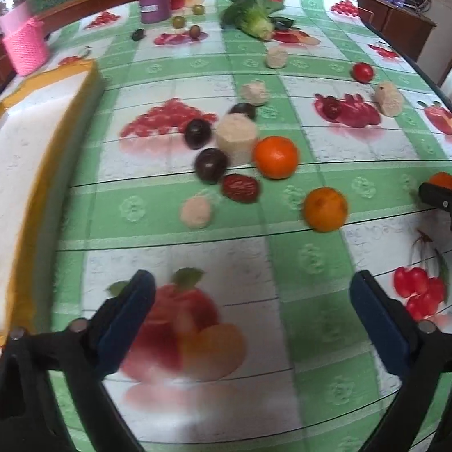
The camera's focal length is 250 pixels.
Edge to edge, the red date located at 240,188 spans 2.7 centimeters.
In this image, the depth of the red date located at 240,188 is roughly 17.6 centimeters.
